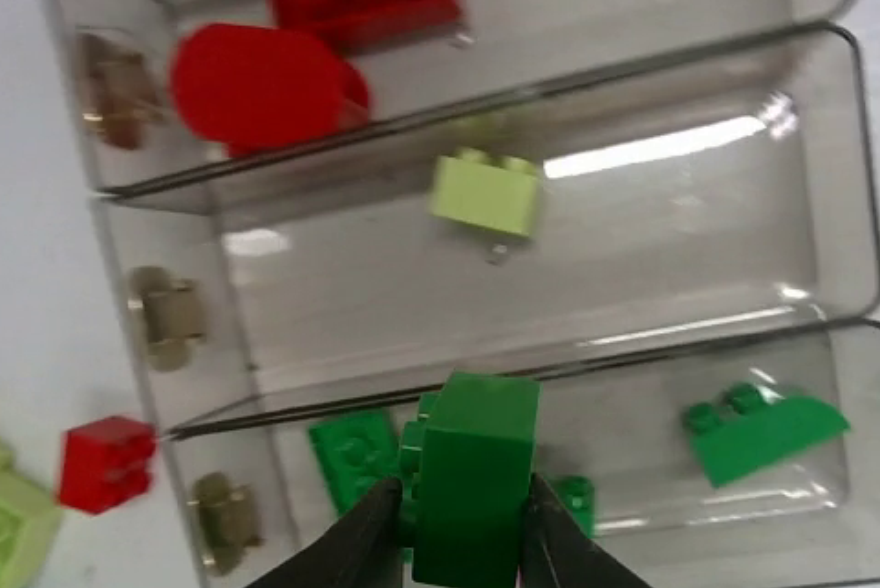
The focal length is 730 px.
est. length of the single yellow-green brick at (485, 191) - 0.034m.
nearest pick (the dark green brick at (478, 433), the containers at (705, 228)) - The dark green brick.
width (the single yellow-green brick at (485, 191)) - 0.020m.
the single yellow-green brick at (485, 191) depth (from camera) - 0.234m.
